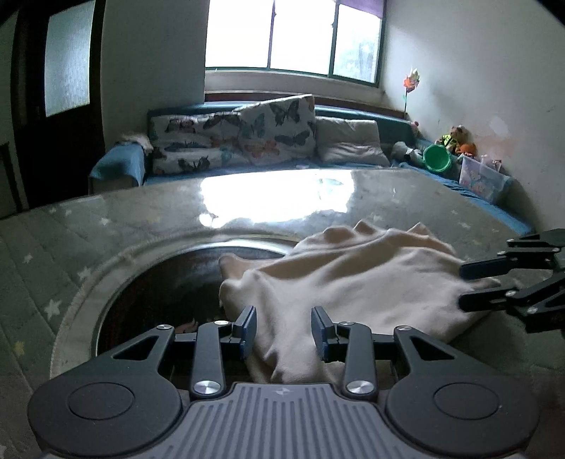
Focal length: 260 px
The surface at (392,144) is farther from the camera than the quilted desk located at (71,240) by 1.88 meters.
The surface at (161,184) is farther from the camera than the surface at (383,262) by 0.19 meters.
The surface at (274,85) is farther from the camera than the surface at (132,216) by 1.89 meters.
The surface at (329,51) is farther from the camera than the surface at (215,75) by 0.30 meters.
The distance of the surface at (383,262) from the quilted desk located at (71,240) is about 0.40 meters.
